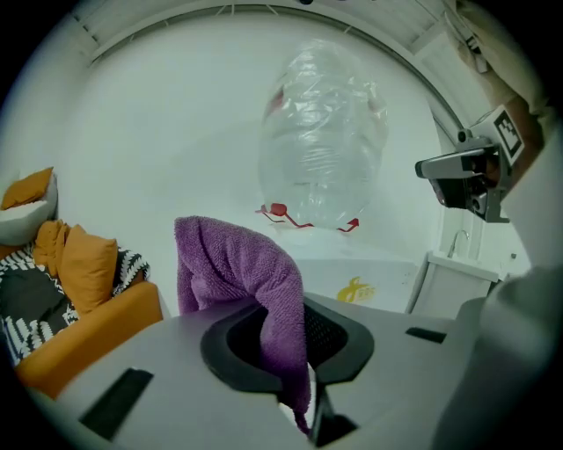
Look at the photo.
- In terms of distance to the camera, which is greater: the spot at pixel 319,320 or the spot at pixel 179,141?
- the spot at pixel 179,141
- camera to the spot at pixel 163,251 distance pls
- 40 centimetres
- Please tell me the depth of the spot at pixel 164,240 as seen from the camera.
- 40 centimetres
